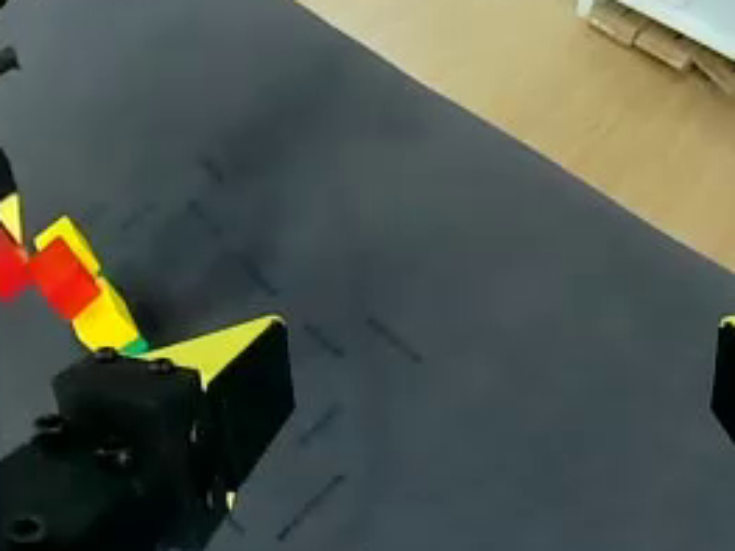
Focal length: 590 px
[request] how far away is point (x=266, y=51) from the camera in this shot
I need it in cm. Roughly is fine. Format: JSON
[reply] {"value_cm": 55}
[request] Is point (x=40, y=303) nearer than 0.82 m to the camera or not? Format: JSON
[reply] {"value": true}
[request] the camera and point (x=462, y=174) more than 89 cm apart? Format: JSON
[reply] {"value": false}
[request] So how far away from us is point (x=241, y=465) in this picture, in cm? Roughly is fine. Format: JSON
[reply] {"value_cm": 10}
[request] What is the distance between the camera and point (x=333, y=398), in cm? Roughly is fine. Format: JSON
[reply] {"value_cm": 38}
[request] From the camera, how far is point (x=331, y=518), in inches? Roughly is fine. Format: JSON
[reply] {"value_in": 13}
